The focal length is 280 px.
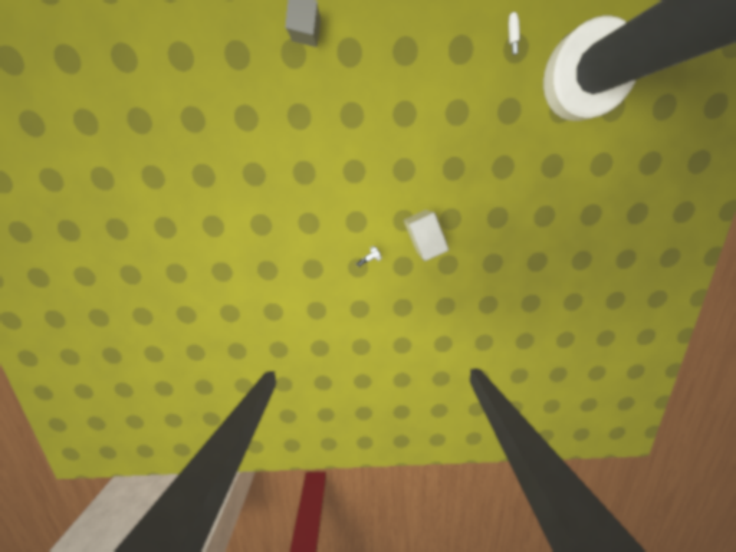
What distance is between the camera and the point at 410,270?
37.4cm

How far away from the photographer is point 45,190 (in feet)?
1.100

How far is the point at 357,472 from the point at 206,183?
1562 millimetres

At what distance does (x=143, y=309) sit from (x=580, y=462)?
6.461ft

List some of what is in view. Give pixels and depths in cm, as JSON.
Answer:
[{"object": "plug", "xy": [513, 32], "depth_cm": 29.1}, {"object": "bolt", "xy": [370, 258], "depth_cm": 35.4}, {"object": "block", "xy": [426, 235], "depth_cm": 31.3}]

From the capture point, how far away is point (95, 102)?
30.9 cm

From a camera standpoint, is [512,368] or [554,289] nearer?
[554,289]

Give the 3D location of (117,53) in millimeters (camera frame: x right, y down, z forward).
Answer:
(-266, -235, 296)

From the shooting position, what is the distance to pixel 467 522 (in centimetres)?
155.4

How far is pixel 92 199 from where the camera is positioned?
339 mm

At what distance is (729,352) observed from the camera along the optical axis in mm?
1257

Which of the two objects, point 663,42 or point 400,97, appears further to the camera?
point 400,97

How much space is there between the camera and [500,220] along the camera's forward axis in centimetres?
35.7

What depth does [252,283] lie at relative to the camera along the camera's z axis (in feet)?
1.231

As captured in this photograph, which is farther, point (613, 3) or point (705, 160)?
point (705, 160)

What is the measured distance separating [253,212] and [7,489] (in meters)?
2.301

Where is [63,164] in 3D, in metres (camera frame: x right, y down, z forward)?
(-0.355, -0.130, 0.327)

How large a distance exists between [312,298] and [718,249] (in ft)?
1.794
